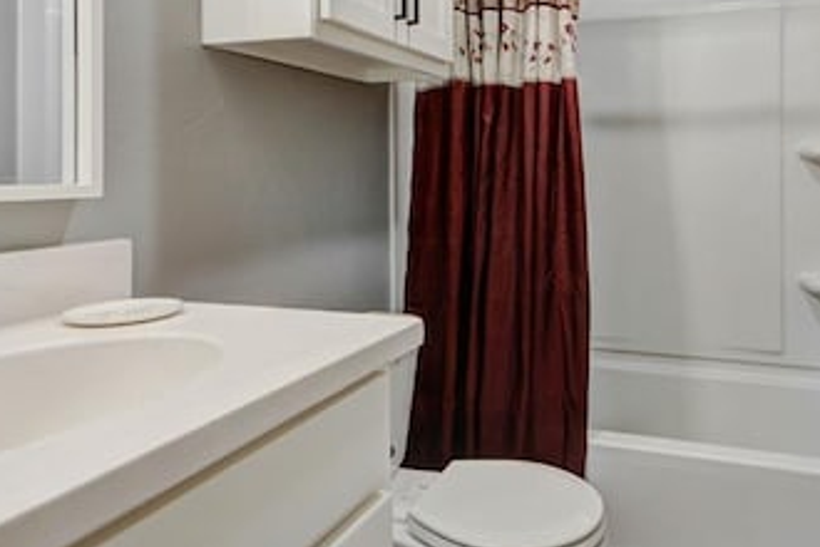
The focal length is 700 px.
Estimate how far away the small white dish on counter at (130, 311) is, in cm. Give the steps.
Edge pixels: (61, 319), (184, 305)
Actual size ≈ 17.3 cm
Size in the image = √((184 − 61)² + (319 − 305)²) = 124 px
Depth = focal length × actual size / size in the image = 700 × 17.3 / 124 = 97.7 cm
